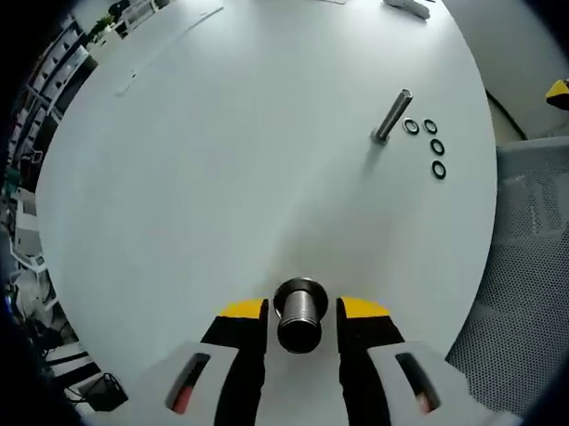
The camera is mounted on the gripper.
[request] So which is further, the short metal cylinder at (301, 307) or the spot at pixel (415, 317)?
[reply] The spot at pixel (415, 317) is more distant.
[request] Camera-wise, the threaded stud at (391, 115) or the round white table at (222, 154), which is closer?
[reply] That's the threaded stud.
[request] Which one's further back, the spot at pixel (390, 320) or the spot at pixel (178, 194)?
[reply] I'd go with the spot at pixel (178, 194).
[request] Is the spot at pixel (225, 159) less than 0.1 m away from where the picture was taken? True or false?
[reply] False.
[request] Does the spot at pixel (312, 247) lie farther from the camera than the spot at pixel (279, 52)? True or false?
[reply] False.
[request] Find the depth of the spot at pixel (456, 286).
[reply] The depth is 0.126 m.
